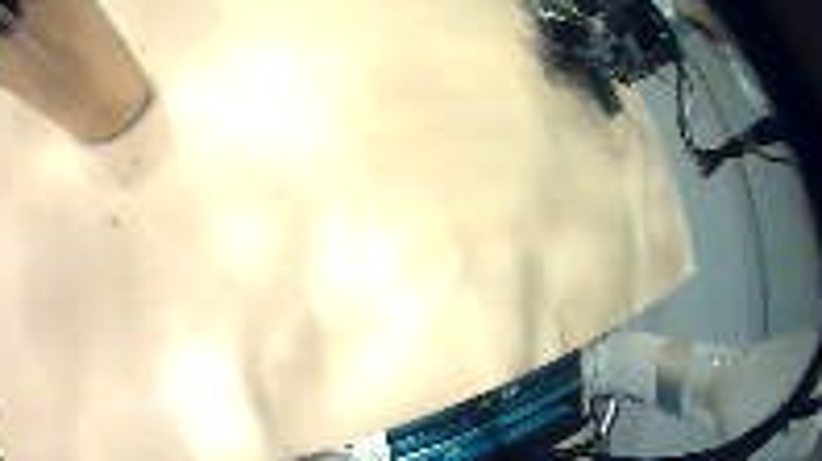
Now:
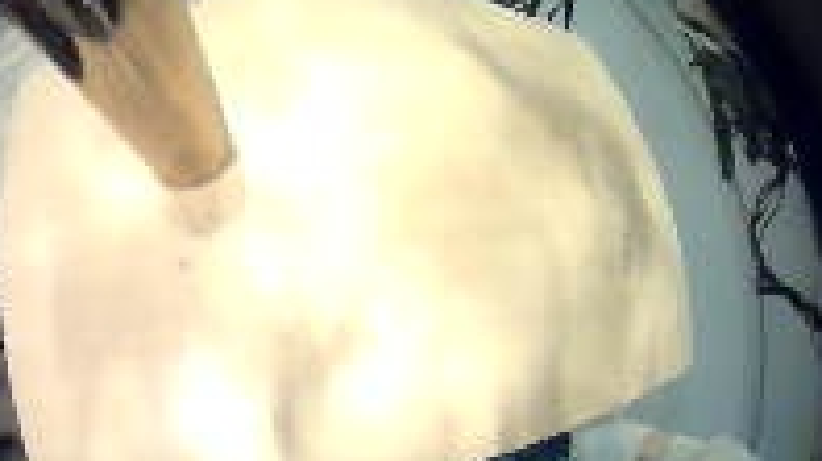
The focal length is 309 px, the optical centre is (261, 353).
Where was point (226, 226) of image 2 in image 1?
[155, 170]
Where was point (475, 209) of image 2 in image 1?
[434, 113]
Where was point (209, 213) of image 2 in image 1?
[135, 162]
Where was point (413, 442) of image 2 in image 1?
[404, 379]
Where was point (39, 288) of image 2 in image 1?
out of view
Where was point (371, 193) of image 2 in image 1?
[312, 108]
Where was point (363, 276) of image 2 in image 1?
[317, 198]
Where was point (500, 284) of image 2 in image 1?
[476, 190]
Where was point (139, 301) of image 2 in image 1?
[78, 272]
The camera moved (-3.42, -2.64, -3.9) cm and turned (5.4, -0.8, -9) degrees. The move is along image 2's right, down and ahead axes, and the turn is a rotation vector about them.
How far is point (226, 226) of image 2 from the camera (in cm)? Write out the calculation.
Match in image 1: (155, 170)
Lens distortion: too large to triangulate
Estimated depth ≈ 33.6 cm
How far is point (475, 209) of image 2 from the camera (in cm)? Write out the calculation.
Match in image 1: (434, 113)
Lens distortion: too large to triangulate
Estimated depth ≈ 30.9 cm
